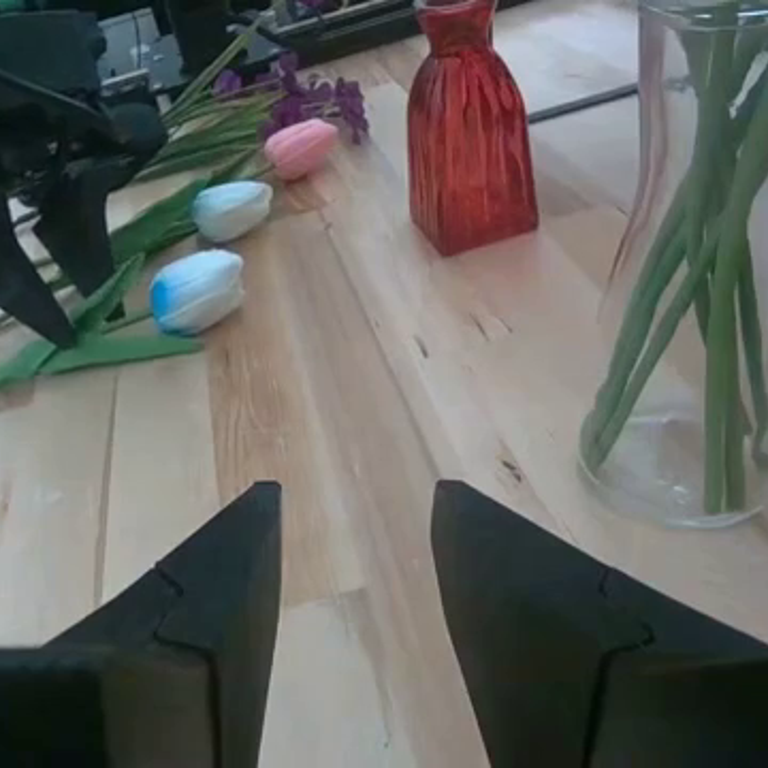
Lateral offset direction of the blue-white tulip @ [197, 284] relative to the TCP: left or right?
left

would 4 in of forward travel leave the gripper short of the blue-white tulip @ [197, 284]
yes

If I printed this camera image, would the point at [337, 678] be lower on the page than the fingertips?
yes

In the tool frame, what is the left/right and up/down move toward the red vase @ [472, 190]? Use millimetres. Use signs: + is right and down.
[+75, -27]

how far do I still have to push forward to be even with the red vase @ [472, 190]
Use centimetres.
24.5

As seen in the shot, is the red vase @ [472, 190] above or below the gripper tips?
above

